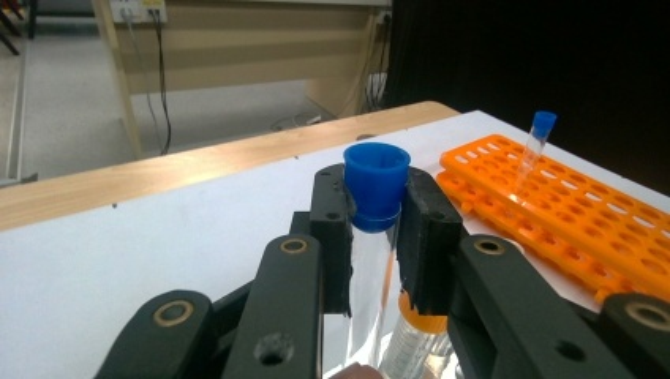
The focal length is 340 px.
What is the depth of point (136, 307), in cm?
23.9
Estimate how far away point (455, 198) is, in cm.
37.6
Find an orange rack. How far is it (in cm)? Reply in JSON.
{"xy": [591, 229], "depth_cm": 29.8}
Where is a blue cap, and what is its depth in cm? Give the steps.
Position in the image: (383, 199)
Edges: (348, 187), (405, 187)
Size in the image = 405 − 348 = 57 px
Actual size ≈ 1.6 cm
Distance = focal length × actual size / size in the image = 340 × 1.6 / 57 = 9.5 cm
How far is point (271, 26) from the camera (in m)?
1.502
